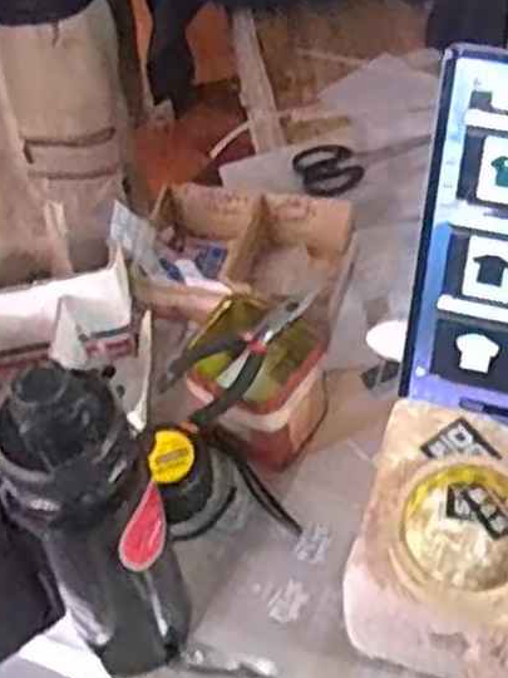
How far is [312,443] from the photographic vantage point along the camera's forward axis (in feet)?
2.606

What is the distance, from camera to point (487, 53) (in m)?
0.581

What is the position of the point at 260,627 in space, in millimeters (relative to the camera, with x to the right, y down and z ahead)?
(5, 194, 708)

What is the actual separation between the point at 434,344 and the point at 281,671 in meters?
0.239

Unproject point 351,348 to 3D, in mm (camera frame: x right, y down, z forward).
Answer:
(84, 7, 852)

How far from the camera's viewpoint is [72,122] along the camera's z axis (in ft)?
3.813

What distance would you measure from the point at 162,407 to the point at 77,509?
264 mm

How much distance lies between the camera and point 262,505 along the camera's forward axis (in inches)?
29.84

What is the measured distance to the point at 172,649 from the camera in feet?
2.296

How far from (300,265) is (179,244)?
11.5 cm

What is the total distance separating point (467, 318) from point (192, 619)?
0.920ft

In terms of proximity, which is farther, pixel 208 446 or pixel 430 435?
pixel 208 446

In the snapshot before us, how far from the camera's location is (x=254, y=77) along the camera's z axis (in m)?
1.154

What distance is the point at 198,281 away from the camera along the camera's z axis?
82.8 cm

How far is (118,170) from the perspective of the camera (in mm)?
1273

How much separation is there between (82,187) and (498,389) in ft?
2.624

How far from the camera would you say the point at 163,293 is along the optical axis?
848mm

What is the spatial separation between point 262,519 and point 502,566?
209mm

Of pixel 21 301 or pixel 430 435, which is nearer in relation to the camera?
pixel 430 435

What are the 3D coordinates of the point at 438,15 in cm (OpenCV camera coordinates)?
(22.7, -39.7, 116.9)
